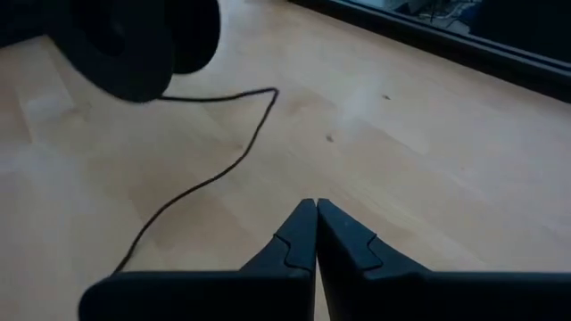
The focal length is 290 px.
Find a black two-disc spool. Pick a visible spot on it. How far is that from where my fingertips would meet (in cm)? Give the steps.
Where the fingertips would meet: pixel (316, 211), depth ≈ 10.9 cm
Black two-disc spool: pixel (129, 41), depth ≈ 10.7 cm
Forward = object depth - fingertip depth = 10.7 - 10.9 = -0.2 cm
Right of the fingertips ≈ -6.9 cm
Down from the fingertips ≈ -6.3 cm
Distance = √(forward² + right² + down²) = √((-0.2)² + (-6.9)² + (-6.3)²) = 9.3 cm
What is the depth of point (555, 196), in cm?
17.6
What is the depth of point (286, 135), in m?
0.229
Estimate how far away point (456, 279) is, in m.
0.035
